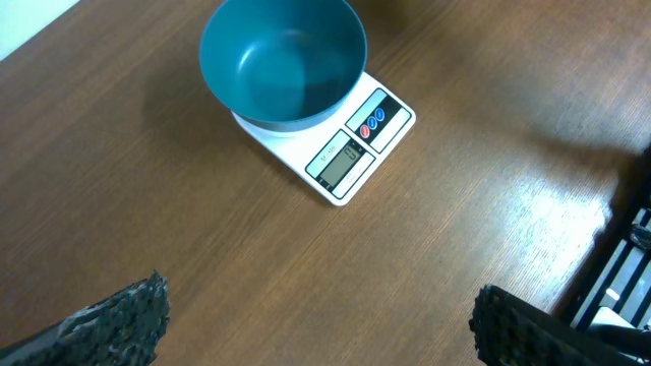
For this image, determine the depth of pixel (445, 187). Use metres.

The depth is 0.400 m.

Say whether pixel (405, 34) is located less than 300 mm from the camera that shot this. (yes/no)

No.

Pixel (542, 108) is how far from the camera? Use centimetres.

Pixel (542, 108) sits about 42.9 cm away.

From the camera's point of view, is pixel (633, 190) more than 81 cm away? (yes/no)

No.

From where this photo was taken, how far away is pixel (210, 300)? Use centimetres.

That's 36.5 cm.

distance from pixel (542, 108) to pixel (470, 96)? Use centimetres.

9.5 cm

